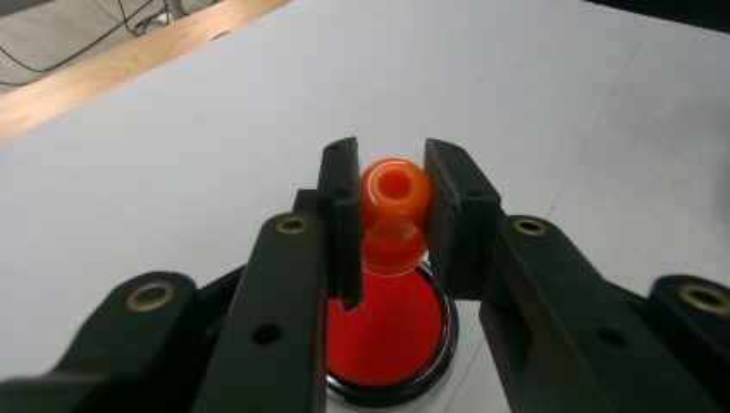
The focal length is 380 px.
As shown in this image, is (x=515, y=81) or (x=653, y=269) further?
(x=515, y=81)

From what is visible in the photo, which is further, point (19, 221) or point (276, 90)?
point (276, 90)

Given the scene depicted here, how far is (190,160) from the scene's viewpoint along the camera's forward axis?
0.22 m

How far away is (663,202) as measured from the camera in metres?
0.21

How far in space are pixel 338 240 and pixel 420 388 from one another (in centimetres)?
8.6

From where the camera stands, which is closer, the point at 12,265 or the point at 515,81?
the point at 12,265

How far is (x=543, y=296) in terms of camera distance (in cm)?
5.7

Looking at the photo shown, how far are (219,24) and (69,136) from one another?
0.616 feet

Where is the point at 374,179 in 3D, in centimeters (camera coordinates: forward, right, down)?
(9.7, 0.2, -0.7)

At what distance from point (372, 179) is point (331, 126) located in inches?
6.23

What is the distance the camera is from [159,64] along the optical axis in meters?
0.32

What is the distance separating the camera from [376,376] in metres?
0.14

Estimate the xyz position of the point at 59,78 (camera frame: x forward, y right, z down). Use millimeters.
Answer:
(307, -253, -106)

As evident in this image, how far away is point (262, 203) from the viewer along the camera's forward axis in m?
0.20

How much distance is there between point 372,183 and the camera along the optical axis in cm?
9.7

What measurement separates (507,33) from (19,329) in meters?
0.38

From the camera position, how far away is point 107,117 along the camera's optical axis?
0.811 ft
